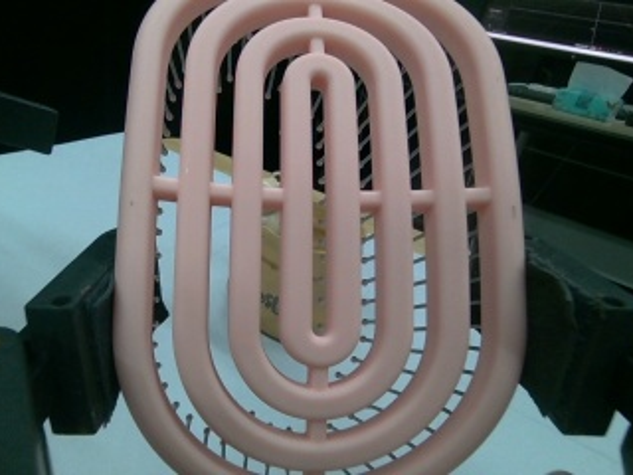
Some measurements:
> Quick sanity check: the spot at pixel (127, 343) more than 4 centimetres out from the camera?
yes
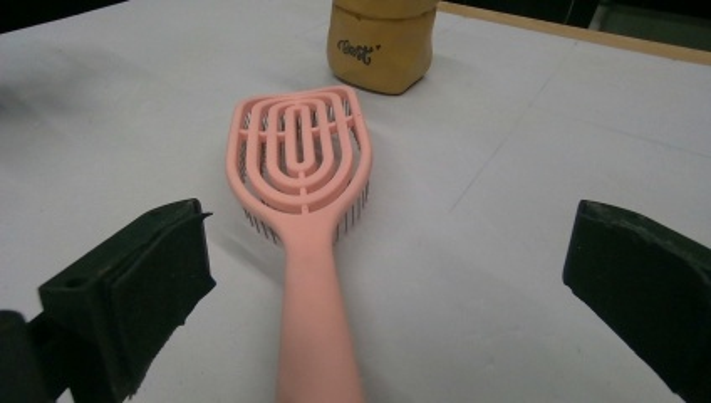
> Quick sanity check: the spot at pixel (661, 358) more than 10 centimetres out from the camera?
no
